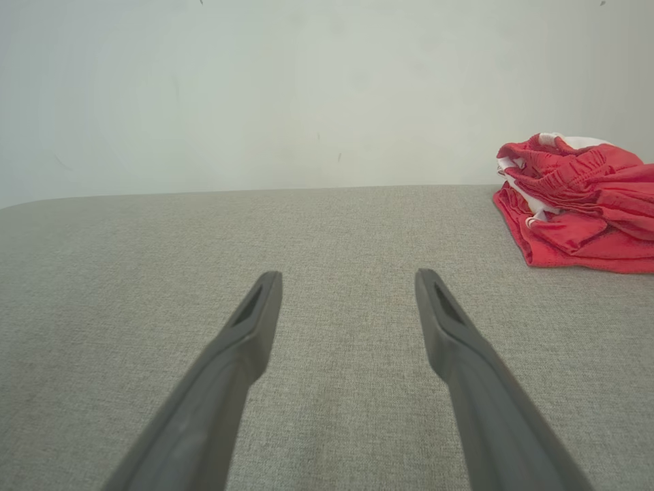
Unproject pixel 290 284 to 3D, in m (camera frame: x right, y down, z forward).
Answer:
(-0.028, 0.031, 0.263)

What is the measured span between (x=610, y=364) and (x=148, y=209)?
0.491 m

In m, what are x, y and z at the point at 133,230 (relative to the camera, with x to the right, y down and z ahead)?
(-0.212, -0.016, 0.387)

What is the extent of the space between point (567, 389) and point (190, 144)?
68.2cm

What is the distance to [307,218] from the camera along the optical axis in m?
0.364

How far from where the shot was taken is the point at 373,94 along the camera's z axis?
55.6 centimetres

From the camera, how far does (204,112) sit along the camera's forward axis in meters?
0.628

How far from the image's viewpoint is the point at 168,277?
291mm

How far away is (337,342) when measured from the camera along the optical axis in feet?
0.688

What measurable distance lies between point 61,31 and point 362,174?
0.565 m

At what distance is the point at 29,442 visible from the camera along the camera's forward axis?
0.612 ft

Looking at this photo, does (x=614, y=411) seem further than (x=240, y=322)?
Yes

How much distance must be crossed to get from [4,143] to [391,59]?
80.0cm

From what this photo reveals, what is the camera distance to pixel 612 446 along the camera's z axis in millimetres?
136

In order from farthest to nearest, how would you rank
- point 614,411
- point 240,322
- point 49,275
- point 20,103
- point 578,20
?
point 20,103 > point 578,20 > point 49,275 > point 614,411 > point 240,322

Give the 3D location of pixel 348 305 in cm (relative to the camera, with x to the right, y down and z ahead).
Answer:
(1.5, 4.3, 23.5)

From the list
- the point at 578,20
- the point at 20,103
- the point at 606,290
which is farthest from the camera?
the point at 20,103

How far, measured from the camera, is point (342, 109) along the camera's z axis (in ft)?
1.889

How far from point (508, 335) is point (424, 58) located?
18.48 inches

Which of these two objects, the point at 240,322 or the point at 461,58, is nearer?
the point at 240,322

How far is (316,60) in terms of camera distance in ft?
1.808

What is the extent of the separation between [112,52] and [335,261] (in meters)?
0.599

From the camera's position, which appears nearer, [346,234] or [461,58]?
[346,234]
